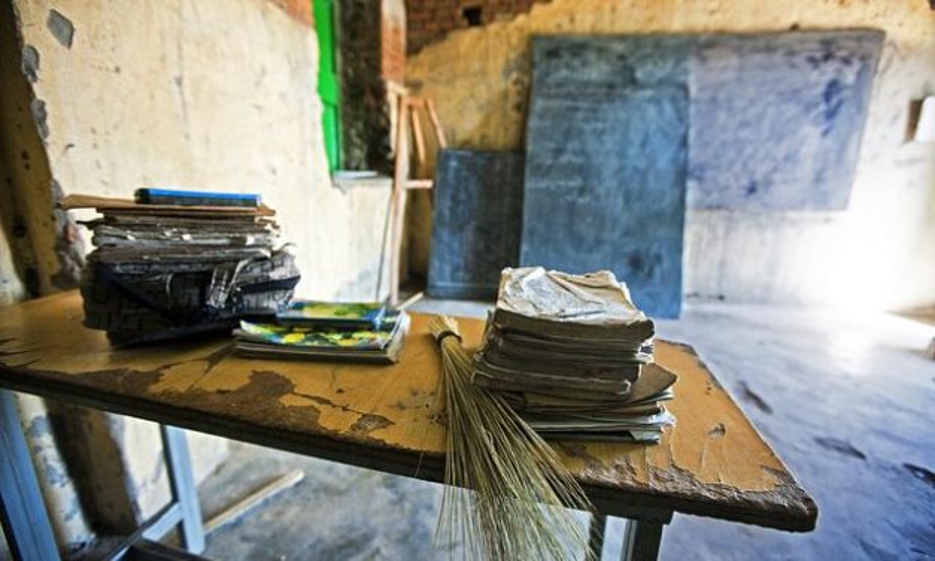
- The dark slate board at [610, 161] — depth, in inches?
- 121.4 in
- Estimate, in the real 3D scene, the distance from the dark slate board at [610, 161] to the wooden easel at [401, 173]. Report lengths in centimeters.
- 124.9 cm
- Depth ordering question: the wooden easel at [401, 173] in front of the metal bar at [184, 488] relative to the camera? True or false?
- false
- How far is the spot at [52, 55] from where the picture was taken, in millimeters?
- 1247 mm
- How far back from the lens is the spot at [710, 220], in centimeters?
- 327.0 cm
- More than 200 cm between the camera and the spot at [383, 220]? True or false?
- true
